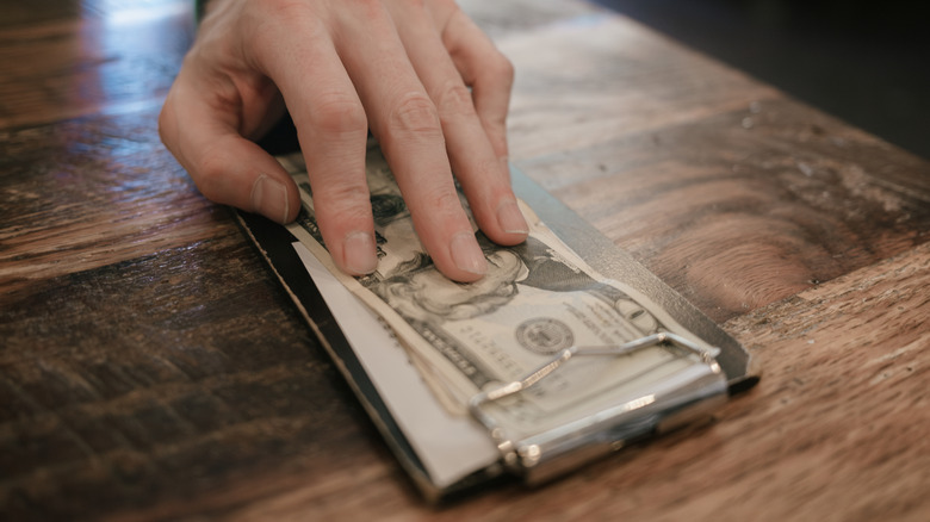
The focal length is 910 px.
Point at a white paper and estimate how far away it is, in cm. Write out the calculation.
Position in the image: (403, 387)
Opposite edges: (293, 244), (470, 471)
Size in pixels = sqrt((470 - 293)^2 + (471 - 244)^2) = 288 px
True size: about 8.5 cm
Distance from the camera = focal length * true size / size in pixels = 910 * 8.5 / 288 = 26.9 cm
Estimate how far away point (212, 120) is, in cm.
37.0
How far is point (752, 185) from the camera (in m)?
0.41
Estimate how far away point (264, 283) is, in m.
0.33
